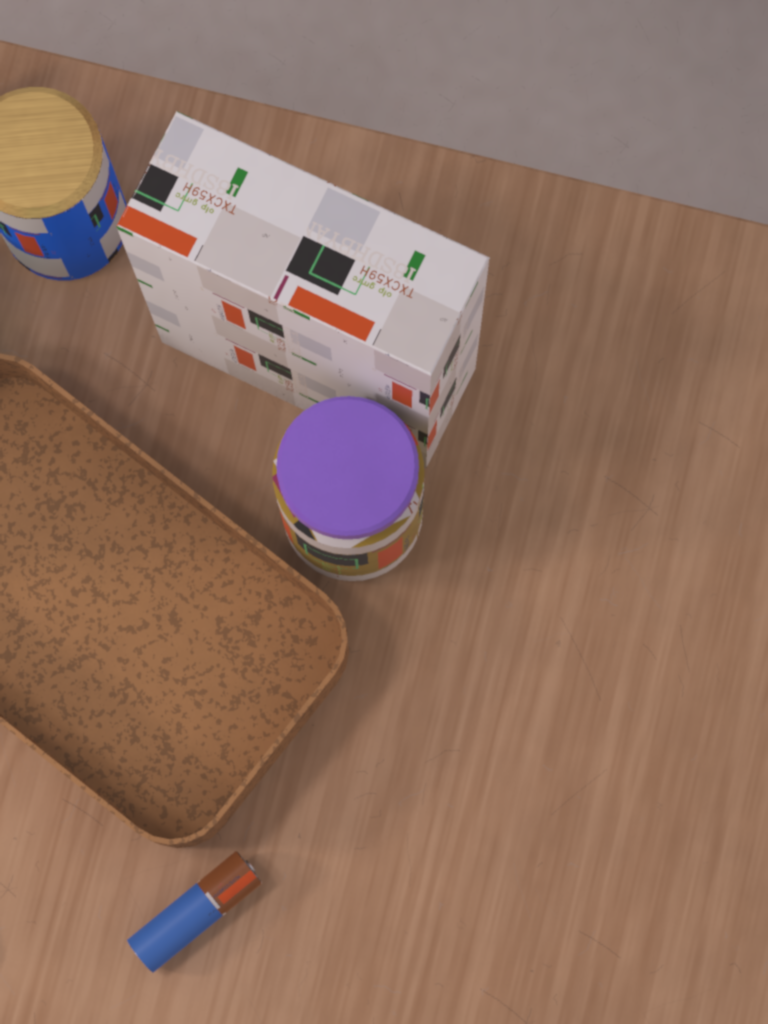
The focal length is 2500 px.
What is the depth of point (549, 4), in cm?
215.1
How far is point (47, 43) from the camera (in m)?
2.15
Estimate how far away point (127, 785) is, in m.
1.26
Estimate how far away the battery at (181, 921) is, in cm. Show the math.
Real span ≈ 7.1 cm
Endpoints: (138, 957), (251, 865)
Span in pixels = √((251 - 138)² + (957 - 865)²) = 146 px
Depth = focal length · real span / span in pixels = 2500 · 7.1 / 146 = 121.6 cm
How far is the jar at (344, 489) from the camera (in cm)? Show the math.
Real span ≈ 7.0 cm
Endpoints: (279, 506), (423, 470)
Span in pixels = √((423 - 279)² + (506 - 470)²) = 148 px
Depth = focal length · real span / span in pixels = 2500 · 7.0 / 148 = 118.2 cm
